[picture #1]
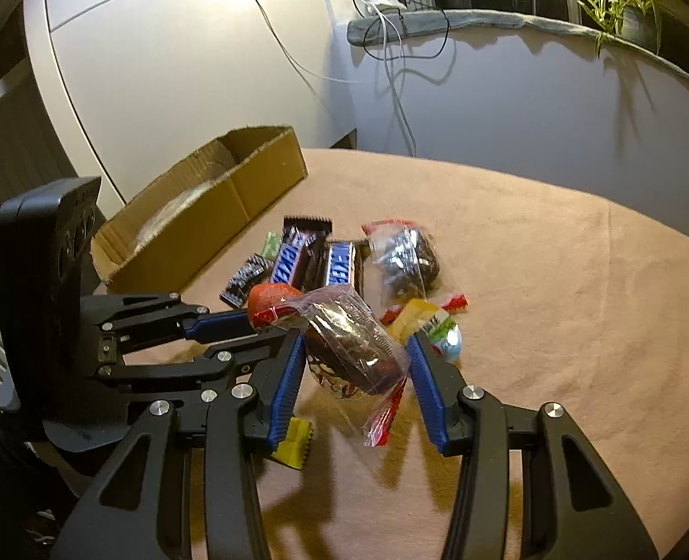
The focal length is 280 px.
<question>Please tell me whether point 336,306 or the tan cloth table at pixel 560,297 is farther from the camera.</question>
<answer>The tan cloth table at pixel 560,297</answer>
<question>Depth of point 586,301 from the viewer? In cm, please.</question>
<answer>14.0 centimeters</answer>
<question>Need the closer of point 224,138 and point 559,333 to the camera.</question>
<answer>Point 559,333</answer>
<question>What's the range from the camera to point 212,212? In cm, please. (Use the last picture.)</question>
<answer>24.0 centimeters</answer>
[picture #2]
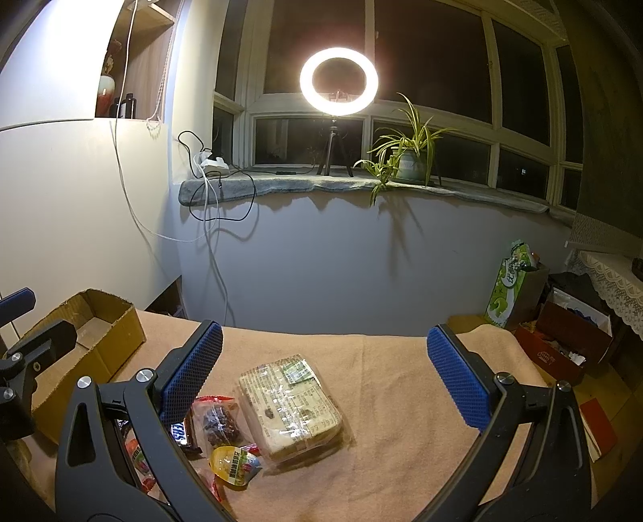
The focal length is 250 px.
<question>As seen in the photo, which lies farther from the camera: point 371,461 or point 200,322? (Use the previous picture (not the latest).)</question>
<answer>Point 200,322</answer>
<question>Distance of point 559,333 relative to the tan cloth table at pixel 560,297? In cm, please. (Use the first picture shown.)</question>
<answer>2.8 centimeters</answer>
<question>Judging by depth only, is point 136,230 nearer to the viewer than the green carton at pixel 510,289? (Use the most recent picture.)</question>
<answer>Yes</answer>
